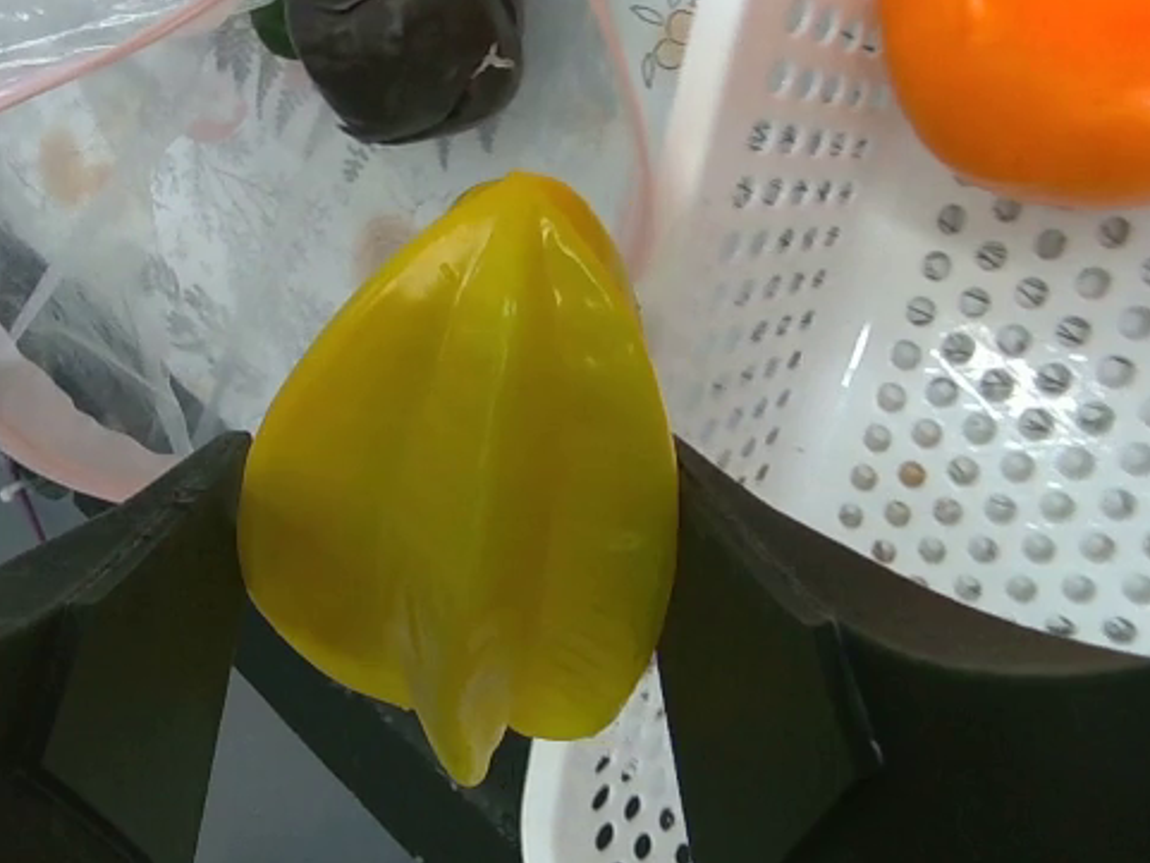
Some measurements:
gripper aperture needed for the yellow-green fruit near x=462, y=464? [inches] 2.2
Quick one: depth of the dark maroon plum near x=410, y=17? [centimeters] 21.7
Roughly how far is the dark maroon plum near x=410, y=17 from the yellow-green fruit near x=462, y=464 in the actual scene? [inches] 5.5
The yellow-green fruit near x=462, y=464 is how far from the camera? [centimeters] 11.1
